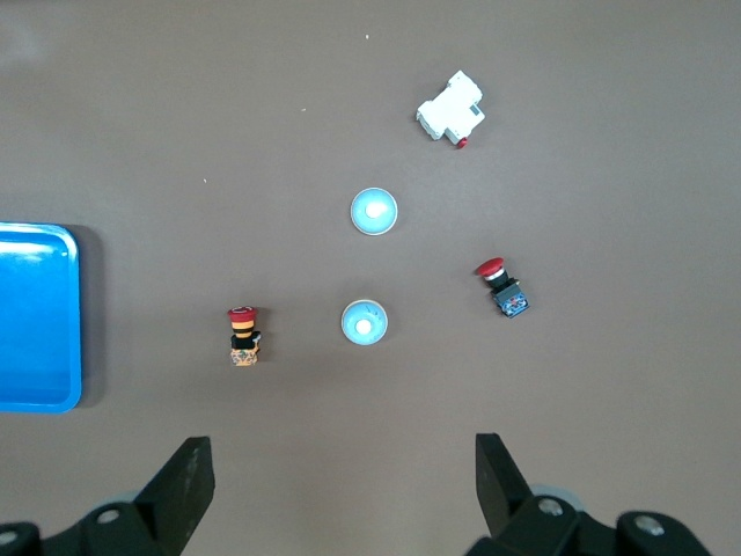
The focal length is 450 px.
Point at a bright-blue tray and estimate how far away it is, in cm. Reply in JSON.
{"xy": [39, 263], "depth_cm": 62.6}
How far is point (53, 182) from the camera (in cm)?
61.6
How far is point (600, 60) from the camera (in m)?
0.591
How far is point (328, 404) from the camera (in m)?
0.645
